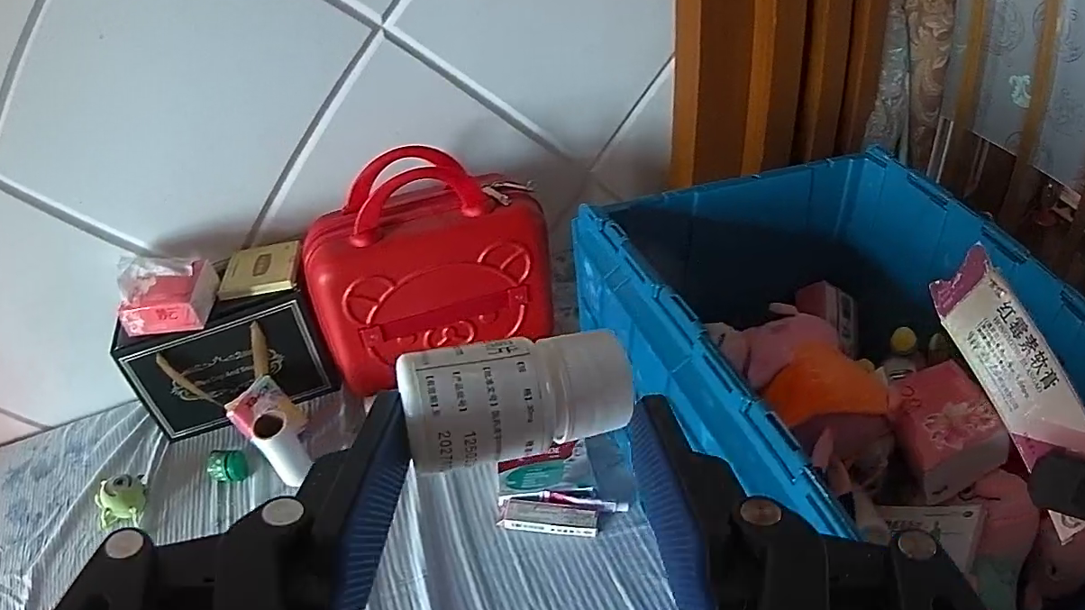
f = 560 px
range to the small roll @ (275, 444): 56.2 cm.
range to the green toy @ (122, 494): 53.2 cm.
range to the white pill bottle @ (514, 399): 11.2 cm.
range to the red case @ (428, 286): 63.7 cm.
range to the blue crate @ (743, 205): 54.5 cm.
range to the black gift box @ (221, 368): 64.0 cm.
